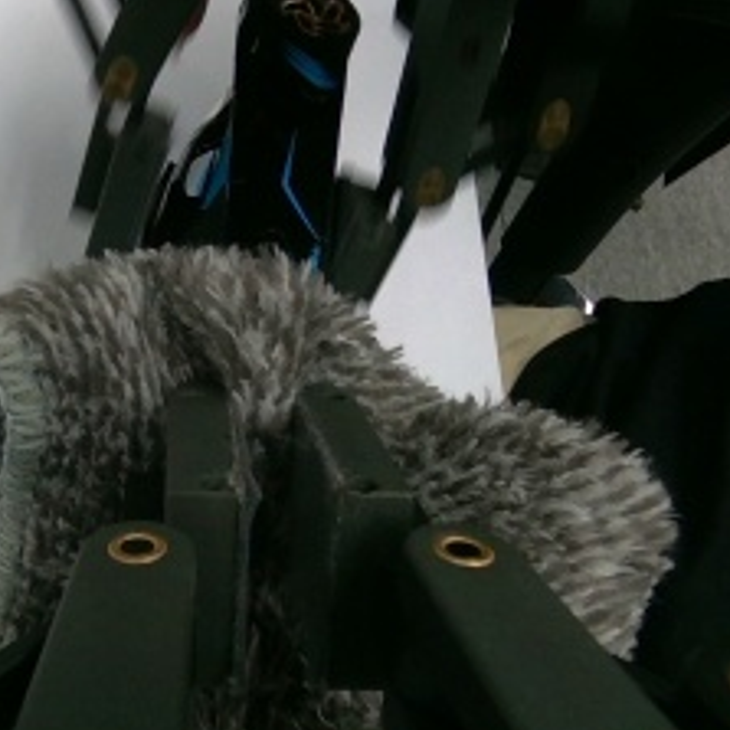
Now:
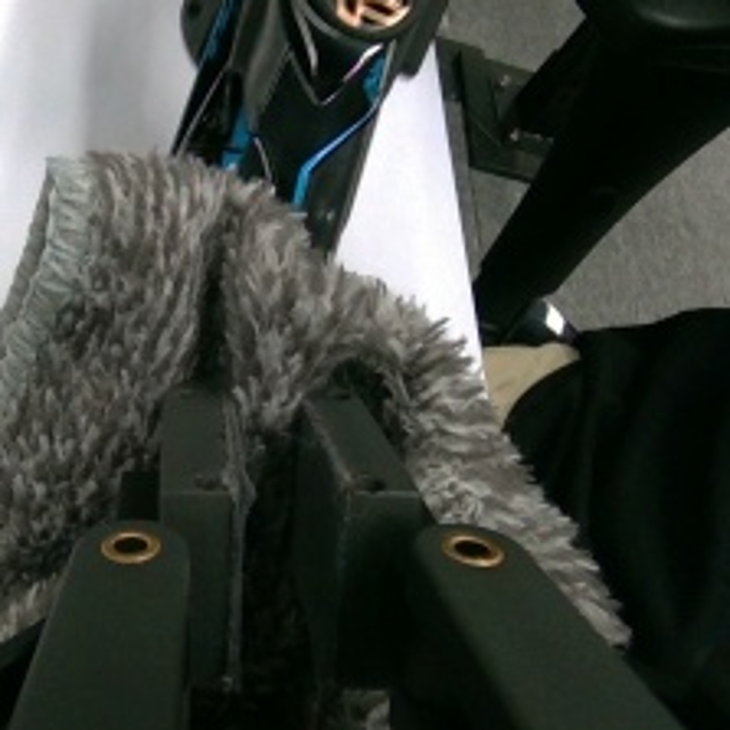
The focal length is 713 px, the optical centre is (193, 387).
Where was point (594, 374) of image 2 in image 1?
[609, 337]
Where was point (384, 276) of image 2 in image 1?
hidden
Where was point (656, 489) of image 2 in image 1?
[668, 437]
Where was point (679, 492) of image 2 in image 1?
[691, 439]
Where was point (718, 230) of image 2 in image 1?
out of view
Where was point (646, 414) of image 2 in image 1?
[661, 369]
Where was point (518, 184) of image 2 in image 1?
hidden
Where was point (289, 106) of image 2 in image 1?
moved
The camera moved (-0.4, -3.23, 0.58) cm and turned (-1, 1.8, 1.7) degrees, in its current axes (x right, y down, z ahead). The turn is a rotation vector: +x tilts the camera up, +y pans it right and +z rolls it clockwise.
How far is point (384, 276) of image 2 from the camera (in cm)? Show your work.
In image 1: hidden, so can't triangulate
Depth ≈ 22.8 cm
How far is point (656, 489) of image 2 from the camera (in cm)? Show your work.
In image 1: (668, 437)
Lens distortion: small
Corrected for the turn = (668, 437) rotated by (1, -1.8, -1.7) degrees = (637, 410)
Parallax in y = 410 - 489 = -79 px
Pixels from centre = 410 - 387 = 23 px
Depth = (focal length * move down - pixels from centre * move ahead) / parallax = (713 * (-3.23) - 23 * 0.58) / (-79) = (-2302.99 - 13.34) / (-79) = -2316.33 / (-79) = 29.3 cm
